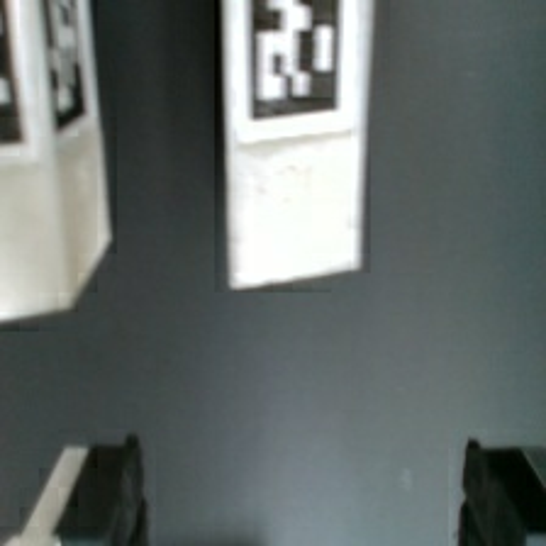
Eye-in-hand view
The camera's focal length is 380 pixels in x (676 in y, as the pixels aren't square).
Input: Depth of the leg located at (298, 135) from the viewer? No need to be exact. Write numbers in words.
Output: three inches
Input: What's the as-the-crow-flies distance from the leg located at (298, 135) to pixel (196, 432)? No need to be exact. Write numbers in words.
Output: three inches
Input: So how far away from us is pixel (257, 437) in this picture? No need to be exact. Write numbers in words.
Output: five inches
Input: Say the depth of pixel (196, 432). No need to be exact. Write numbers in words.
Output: five inches
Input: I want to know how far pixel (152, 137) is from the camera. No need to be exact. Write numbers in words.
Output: four inches
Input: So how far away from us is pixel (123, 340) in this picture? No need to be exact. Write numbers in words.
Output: five inches
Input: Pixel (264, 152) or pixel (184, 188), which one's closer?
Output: pixel (264, 152)
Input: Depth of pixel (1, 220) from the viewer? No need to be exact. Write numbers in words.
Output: three inches
